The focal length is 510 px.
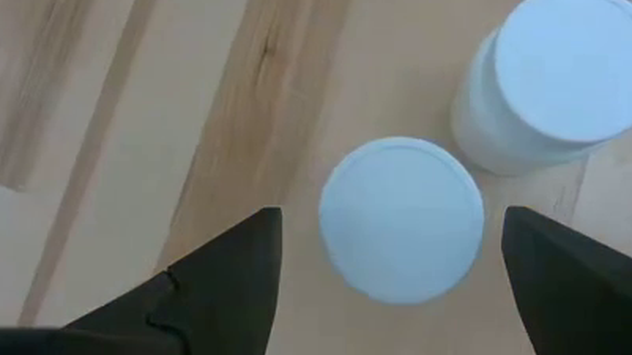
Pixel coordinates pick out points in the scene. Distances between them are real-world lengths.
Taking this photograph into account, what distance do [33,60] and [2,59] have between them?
0.54 inches

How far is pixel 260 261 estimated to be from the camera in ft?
0.292

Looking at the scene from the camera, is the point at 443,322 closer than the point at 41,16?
Yes

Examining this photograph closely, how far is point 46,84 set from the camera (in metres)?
0.203

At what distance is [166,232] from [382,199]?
109 mm

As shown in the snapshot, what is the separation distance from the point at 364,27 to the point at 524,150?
0.273ft

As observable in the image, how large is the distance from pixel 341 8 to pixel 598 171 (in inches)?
4.24

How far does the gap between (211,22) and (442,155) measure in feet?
0.397

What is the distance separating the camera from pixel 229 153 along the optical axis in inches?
7.49

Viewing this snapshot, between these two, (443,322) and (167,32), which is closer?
(443,322)

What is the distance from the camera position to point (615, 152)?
169mm

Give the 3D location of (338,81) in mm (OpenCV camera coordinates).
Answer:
(8, -35, 185)

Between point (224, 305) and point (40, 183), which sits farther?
point (40, 183)

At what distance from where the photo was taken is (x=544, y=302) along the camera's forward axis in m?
0.088

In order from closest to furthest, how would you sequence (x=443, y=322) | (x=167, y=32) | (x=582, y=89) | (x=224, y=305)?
(x=224, y=305), (x=582, y=89), (x=443, y=322), (x=167, y=32)

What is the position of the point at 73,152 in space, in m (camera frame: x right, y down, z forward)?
(-0.092, -0.010, 0.200)

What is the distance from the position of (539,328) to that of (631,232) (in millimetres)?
101

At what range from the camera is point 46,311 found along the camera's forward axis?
20.0cm

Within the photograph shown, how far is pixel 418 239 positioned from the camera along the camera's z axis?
108 millimetres

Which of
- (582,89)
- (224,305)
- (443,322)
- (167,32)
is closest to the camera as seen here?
(224,305)

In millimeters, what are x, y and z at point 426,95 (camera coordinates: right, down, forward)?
(40, -30, 180)

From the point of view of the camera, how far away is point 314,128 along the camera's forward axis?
0.186 metres

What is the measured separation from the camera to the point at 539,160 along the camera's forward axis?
130mm
